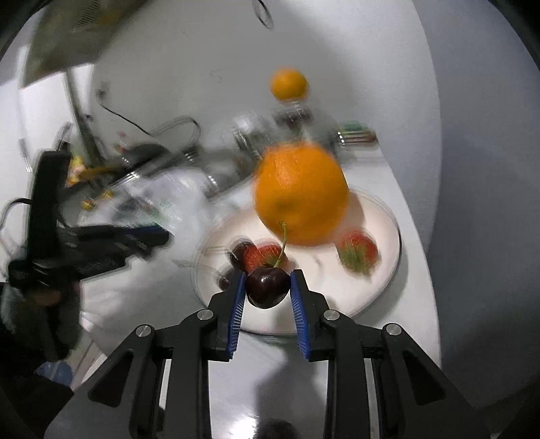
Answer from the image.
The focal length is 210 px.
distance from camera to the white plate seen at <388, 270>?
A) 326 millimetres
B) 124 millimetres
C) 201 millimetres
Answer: B)
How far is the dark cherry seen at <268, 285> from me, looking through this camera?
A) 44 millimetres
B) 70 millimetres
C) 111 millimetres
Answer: C)
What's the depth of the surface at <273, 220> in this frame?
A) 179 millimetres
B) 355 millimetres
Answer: A)
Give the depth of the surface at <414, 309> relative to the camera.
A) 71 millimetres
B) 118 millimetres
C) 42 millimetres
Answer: B)
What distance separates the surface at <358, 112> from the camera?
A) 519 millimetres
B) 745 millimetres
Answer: A)
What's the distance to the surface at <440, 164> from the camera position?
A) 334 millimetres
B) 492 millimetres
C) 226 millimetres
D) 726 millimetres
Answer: B)
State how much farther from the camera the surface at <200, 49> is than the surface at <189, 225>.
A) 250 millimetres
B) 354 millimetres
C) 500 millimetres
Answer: A)
